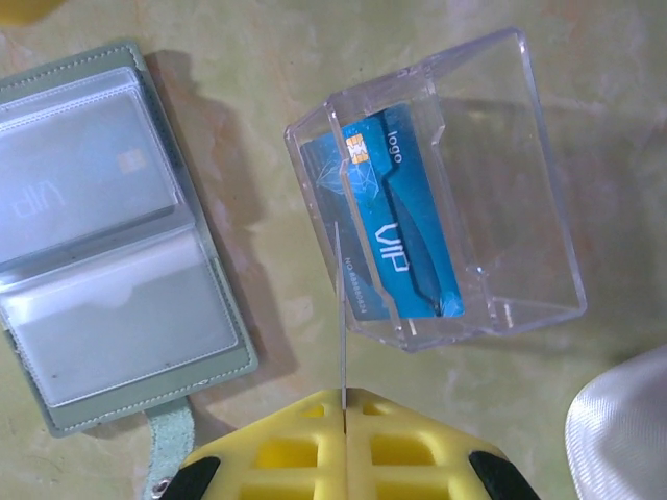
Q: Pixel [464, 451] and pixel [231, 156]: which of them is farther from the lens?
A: Pixel [231, 156].
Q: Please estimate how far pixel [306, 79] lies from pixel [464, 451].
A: Roughly 17.0 cm.
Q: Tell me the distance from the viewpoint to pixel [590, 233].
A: Roughly 20.9 cm.
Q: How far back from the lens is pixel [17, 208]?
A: Roughly 17.1 cm.
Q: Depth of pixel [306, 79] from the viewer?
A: Roughly 18.7 cm.
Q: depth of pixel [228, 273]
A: Roughly 19.6 cm.
